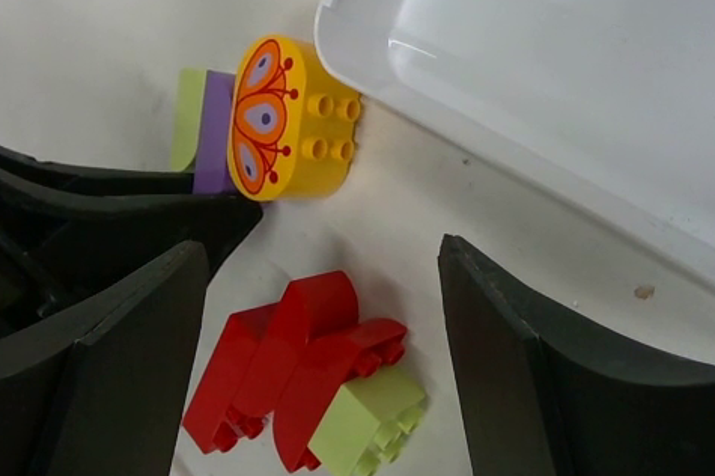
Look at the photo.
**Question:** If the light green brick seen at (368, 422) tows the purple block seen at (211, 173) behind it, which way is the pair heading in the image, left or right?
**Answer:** right

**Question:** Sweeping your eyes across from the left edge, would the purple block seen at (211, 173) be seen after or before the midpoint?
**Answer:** before

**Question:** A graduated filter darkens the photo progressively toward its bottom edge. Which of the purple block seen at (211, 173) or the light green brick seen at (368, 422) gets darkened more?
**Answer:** the light green brick

